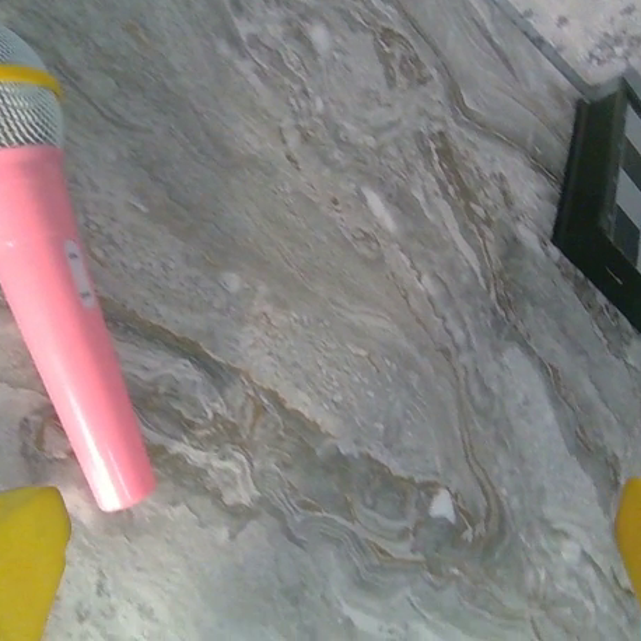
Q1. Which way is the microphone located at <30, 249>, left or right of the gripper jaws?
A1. left

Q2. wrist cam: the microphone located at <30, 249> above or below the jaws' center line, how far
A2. up: 0.009 metres

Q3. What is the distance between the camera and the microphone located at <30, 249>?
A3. 0.185 metres

